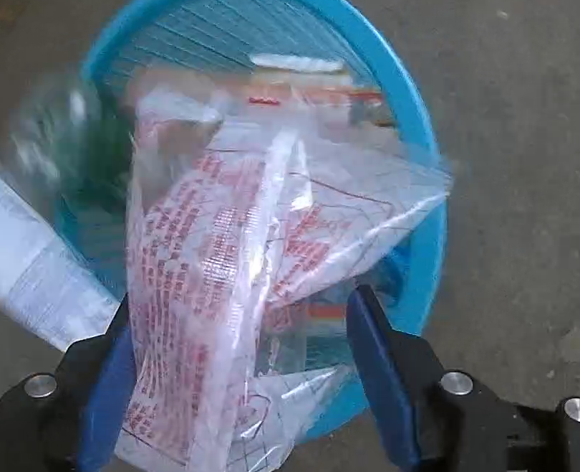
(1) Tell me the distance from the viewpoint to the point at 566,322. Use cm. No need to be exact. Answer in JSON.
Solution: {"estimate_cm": 30}
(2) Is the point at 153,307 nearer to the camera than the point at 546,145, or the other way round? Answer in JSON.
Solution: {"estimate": "point at 153,307"}
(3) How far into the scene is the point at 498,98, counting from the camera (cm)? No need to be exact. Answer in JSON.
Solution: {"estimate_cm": 31}
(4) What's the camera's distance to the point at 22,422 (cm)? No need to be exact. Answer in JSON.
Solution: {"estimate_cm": 6}
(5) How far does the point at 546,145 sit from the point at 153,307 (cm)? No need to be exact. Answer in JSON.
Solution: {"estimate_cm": 32}
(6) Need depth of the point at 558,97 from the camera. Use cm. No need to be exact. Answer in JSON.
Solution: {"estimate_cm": 28}
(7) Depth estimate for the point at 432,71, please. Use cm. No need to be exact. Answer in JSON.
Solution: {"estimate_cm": 33}
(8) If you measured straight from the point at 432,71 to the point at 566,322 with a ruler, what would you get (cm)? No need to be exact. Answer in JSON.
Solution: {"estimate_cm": 23}
